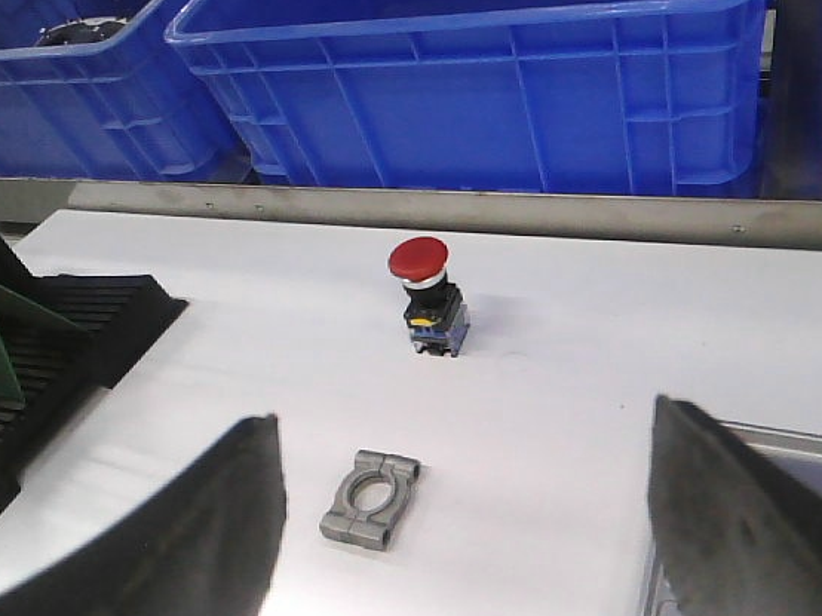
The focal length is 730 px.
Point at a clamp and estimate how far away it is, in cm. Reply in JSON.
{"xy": [364, 527], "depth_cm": 38.4}
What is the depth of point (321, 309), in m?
0.553
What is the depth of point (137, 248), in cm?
68.1
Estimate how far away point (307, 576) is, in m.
0.384
